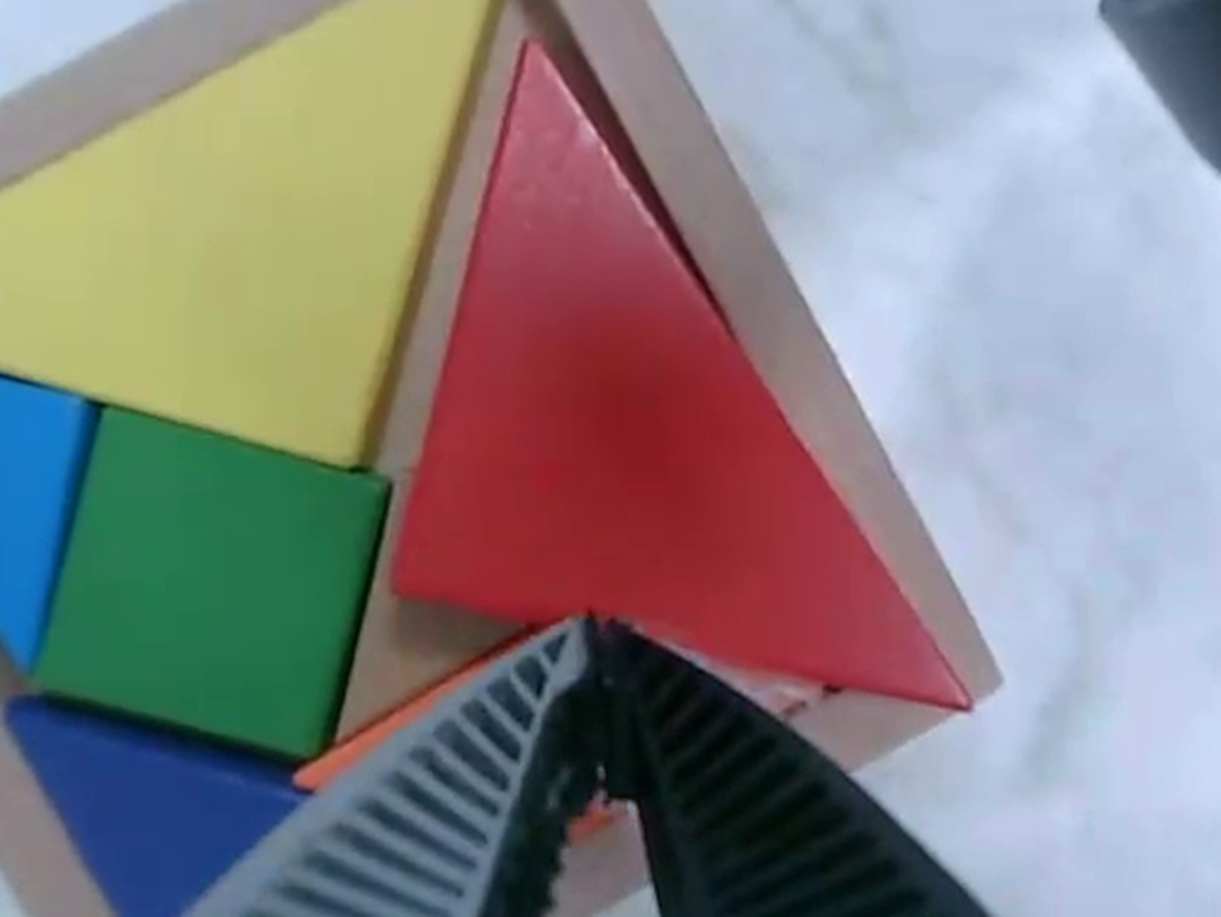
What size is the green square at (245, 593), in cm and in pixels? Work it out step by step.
Physical size: about 3.6 cm
Edges: (69, 547), (356, 622)
Size in the image = sqrt((356 - 69)^2 + (622 - 547)^2) = 297 px
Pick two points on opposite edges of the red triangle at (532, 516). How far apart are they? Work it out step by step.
Physical size: about 5.0 cm
Edges: (412, 595), (752, 373)
Size in the image = sqrt((752 - 412)^2 + (595 - 373)^2) = 406 px
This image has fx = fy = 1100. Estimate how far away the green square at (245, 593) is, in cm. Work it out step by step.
Distance from the camera = focal length * physical size / size in the image = 1100 * 3.6 / 297 = 13.3 cm
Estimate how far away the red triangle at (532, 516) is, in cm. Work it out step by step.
Distance from the camera = focal length * physical size / size in the image = 1100 * 5.0 / 406 = 13.5 cm
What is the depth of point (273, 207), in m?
0.136
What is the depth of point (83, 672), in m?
0.138
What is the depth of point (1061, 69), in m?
0.145
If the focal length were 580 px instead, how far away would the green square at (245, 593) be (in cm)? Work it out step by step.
Distance from the camera = focal length * physical size / size in the image = 580 * 3.6 / 297 = 7.0 cm
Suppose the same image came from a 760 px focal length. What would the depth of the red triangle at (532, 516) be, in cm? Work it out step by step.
Distance from the camera = focal length * physical size / size in the image = 760 * 5.0 / 406 = 9.4 cm
